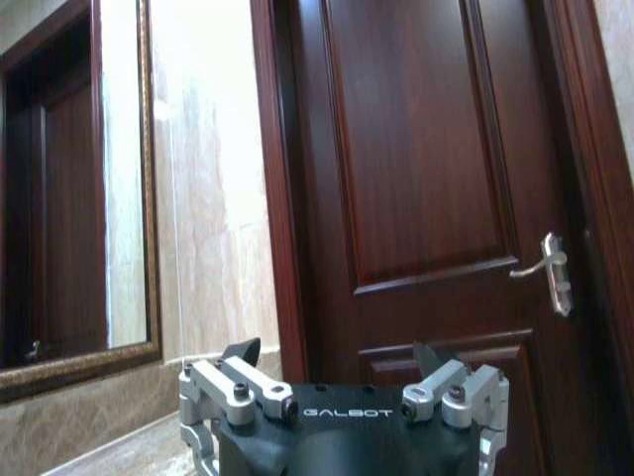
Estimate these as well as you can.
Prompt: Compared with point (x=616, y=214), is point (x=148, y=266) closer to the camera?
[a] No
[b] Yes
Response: a

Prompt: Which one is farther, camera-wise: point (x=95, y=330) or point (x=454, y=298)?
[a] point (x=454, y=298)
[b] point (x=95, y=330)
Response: b

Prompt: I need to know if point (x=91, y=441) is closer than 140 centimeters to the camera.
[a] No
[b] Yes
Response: b

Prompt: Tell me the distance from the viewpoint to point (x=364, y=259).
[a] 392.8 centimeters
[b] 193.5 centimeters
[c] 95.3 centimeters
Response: c

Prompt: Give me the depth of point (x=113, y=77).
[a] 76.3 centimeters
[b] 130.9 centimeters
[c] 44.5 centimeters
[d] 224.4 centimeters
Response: b

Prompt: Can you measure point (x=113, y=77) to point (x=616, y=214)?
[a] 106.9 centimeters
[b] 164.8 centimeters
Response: b

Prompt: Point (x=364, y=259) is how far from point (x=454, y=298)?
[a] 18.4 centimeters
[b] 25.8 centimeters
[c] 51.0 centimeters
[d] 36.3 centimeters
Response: b

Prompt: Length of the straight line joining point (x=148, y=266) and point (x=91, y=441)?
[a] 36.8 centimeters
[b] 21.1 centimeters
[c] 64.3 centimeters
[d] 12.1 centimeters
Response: a

